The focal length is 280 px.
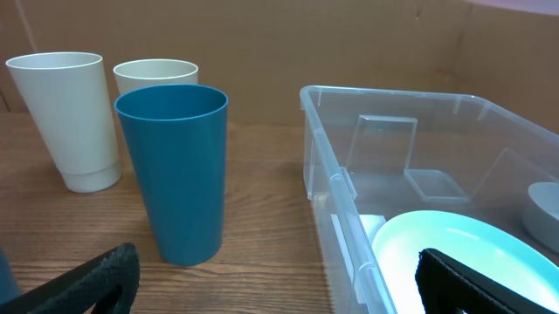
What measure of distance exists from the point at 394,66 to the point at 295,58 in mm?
201

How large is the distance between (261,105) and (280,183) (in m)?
0.233

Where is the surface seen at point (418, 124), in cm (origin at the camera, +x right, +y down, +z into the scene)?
(21.3, -5.2, 43.6)

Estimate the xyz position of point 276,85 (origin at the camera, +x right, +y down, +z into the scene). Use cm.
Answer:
(-0.8, -14.8, 58.3)

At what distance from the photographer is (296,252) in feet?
1.037

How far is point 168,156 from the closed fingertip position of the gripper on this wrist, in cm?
14.9

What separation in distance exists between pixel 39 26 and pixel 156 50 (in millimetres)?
206

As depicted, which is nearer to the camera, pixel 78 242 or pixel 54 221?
pixel 78 242

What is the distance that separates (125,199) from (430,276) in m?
0.382

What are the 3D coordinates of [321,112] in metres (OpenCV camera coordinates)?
(0.059, -0.066, 0.407)

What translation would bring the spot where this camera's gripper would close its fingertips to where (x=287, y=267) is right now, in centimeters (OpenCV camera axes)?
(0.9, 8.1, 20.3)

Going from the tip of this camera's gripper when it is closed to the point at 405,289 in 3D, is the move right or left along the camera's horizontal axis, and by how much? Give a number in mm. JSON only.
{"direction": "right", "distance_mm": 122}

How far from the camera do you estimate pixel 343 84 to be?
586 millimetres

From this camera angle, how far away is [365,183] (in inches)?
17.37

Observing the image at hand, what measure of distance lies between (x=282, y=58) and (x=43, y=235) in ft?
1.503

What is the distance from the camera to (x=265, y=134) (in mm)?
571

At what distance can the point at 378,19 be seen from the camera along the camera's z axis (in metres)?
0.526

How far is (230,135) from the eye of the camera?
0.561 meters

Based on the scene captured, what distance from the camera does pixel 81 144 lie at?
0.341 metres

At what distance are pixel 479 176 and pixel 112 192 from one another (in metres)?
0.515

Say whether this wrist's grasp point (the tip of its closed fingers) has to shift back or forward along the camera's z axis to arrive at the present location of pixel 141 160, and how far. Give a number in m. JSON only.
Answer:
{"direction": "forward", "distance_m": 0.125}

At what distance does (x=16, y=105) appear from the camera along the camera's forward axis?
1.960 feet

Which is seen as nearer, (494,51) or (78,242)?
(78,242)

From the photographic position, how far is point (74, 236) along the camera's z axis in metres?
0.314

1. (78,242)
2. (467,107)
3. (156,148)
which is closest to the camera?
(156,148)

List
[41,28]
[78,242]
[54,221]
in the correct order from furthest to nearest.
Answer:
1. [41,28]
2. [54,221]
3. [78,242]

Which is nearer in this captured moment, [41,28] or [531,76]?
[41,28]
